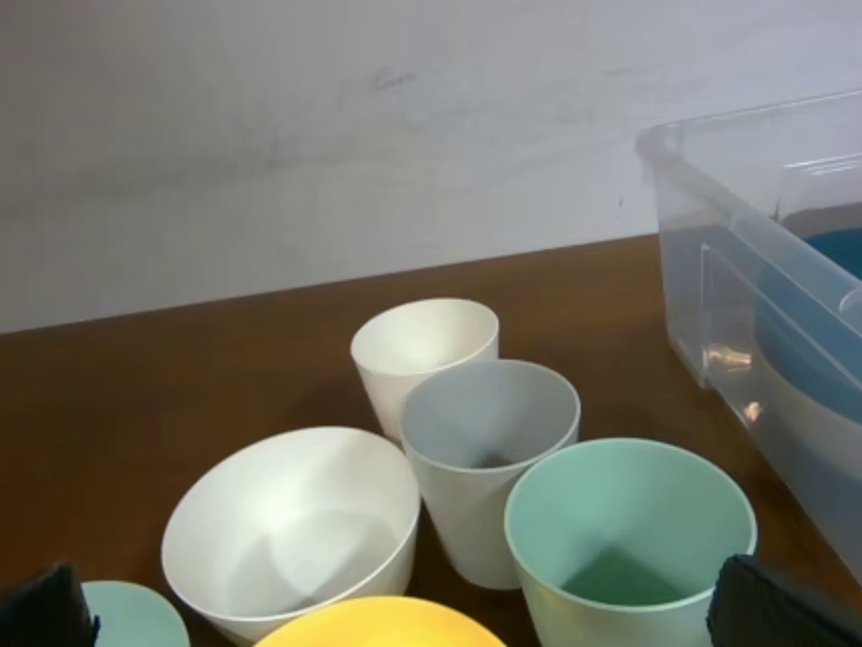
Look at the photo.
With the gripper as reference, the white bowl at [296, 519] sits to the left.
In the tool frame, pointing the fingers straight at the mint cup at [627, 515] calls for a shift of 8.6 centimeters right and 9.3 centimeters down.
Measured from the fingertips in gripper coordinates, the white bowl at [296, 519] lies 6.1 centimeters left, 16.1 centimeters down and 21.2 centimeters forward.
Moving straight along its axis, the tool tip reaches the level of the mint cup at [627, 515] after 13.2 centimeters.
